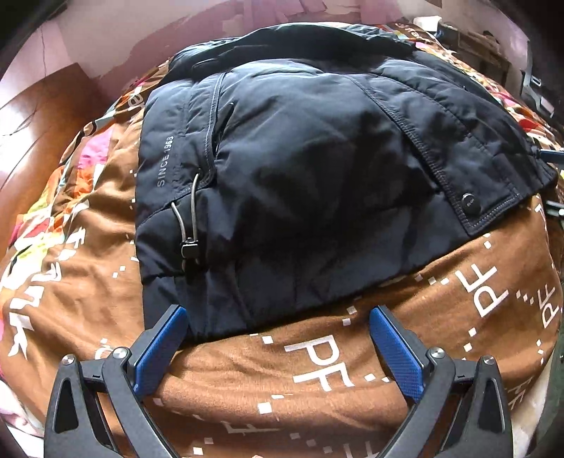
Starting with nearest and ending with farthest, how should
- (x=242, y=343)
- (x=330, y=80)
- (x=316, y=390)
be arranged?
(x=316, y=390)
(x=242, y=343)
(x=330, y=80)

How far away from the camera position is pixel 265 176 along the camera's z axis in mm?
110

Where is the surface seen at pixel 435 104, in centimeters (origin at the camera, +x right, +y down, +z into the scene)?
(12.6, -11.2, 11.1)

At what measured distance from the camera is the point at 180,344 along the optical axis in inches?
3.95

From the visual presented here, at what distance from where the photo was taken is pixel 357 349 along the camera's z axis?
90 mm

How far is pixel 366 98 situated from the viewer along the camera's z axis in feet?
0.399

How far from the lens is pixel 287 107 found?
11.8cm

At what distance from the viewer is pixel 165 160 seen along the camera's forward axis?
146mm

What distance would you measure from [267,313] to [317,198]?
0.206 ft

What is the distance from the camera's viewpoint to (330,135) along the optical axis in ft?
0.352

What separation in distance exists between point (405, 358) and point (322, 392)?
36mm

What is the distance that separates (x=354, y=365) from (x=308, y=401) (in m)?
0.031

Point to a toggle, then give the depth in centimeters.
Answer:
(189,243), 11.2 centimeters

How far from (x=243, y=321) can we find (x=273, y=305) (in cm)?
1.8

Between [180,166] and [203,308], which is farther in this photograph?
[180,166]

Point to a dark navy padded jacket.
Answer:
(300, 159)

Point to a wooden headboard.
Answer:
(32,116)

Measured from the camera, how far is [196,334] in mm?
101

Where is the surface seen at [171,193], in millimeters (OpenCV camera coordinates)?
(-71, -34, 130)

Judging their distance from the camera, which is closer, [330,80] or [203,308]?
[203,308]
